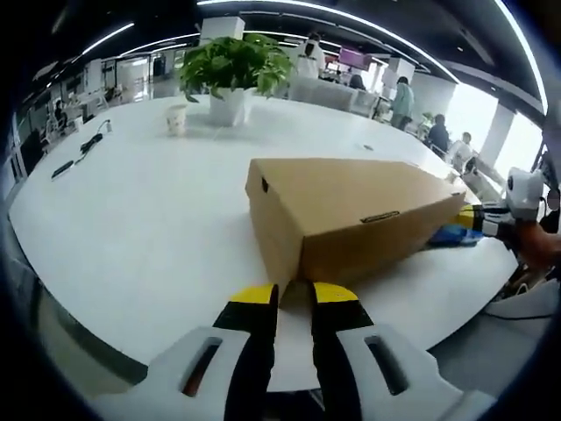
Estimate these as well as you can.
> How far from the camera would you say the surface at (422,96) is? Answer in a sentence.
The surface at (422,96) is at a depth of 4167 millimeters.
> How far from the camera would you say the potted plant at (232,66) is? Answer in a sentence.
The potted plant at (232,66) is at a depth of 382 millimeters.
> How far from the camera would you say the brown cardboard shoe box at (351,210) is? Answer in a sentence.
The brown cardboard shoe box at (351,210) is at a depth of 124 millimeters.
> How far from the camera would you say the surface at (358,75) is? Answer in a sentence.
The surface at (358,75) is at a depth of 2496 millimeters.
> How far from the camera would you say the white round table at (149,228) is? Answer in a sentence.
The white round table at (149,228) is at a depth of 214 millimeters.
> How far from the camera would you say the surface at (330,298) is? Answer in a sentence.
The surface at (330,298) is at a depth of 85 millimeters.
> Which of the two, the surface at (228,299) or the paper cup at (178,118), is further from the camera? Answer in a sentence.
Of the pair the surface at (228,299) and the paper cup at (178,118), the one farther out is the paper cup at (178,118).
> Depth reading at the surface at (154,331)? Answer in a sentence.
The estimated depth of the surface at (154,331) from the camera is 121 millimeters.
